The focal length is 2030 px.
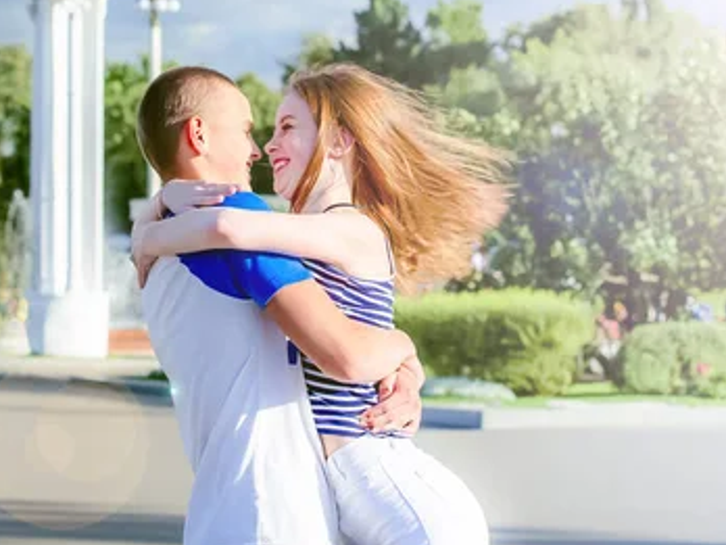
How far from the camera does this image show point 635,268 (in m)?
26.7

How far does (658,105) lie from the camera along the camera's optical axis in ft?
88.5

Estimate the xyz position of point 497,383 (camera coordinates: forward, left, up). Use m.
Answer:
(20.36, -1.35, -1.11)

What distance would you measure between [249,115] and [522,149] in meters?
25.9

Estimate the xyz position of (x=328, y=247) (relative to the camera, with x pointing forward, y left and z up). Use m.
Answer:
(3.30, 0.06, 0.04)

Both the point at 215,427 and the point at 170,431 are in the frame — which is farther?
the point at 170,431

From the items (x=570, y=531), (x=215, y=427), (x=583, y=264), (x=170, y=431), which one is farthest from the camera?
(x=583, y=264)

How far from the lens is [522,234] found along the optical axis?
87.9 feet

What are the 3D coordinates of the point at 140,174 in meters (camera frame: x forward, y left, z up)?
(56.63, 6.20, 2.74)

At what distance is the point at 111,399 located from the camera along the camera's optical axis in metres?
20.2

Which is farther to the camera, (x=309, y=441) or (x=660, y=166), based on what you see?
(x=660, y=166)

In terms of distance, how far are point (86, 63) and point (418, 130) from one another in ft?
84.9

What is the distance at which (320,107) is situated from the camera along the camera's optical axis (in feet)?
11.2

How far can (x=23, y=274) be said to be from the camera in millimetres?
32826

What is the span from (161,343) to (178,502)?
820 centimetres

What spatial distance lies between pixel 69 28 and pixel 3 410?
11.3 m

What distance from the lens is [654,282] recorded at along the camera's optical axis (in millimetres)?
27451

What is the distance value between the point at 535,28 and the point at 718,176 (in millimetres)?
33895

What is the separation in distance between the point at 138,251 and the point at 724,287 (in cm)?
2435

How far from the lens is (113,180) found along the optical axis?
5684 cm

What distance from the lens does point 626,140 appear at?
89.5 feet

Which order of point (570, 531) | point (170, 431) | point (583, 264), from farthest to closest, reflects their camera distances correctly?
point (583, 264)
point (170, 431)
point (570, 531)
